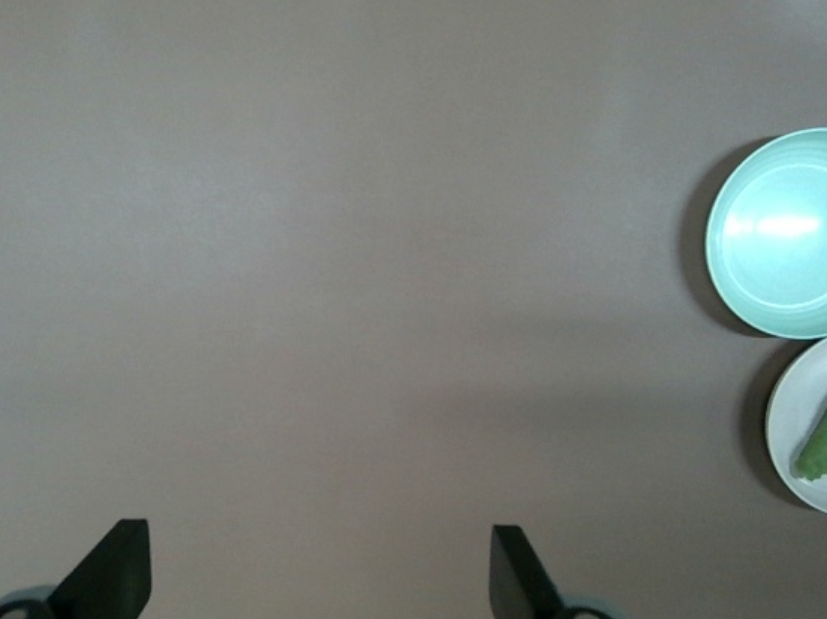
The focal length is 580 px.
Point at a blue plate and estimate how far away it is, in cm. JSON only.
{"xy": [769, 222], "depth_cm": 56.5}
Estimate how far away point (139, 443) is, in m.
0.613
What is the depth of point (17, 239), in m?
0.588
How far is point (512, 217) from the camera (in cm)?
57.6
